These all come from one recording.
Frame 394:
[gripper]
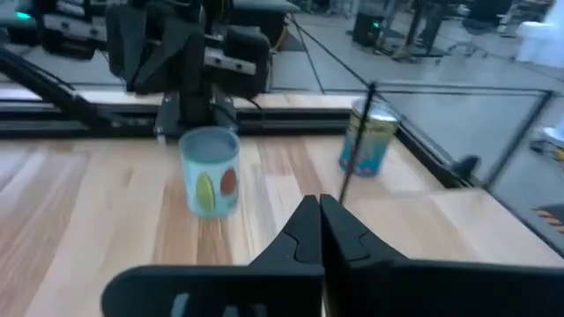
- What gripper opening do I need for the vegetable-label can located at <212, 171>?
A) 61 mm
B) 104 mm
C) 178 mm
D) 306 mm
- A
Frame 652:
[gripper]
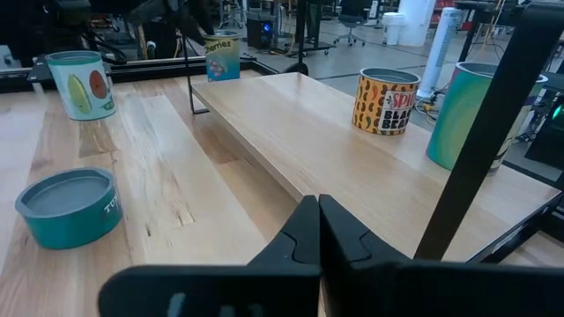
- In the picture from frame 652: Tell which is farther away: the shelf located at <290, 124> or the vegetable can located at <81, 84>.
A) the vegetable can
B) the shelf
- A
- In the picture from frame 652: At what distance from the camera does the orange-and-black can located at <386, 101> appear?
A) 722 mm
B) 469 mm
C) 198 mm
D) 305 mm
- D
